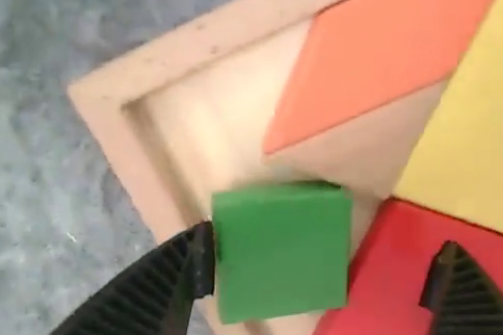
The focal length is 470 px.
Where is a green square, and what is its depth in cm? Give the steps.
Position in the image: (279, 250)
Endpoints: (276, 183), (276, 317)
Size in the image = 317 - 183 = 134 px
Actual size ≈ 3.8 cm
Distance from the camera = focal length · actual size / size in the image = 470 · 3.8 / 134 = 13.3 cm
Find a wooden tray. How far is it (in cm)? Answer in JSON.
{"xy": [179, 52], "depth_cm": 11.7}
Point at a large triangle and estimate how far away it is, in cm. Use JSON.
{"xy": [500, 123], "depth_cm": 12.2}
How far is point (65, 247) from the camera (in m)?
0.142
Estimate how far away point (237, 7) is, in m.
0.113
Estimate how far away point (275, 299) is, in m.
0.132
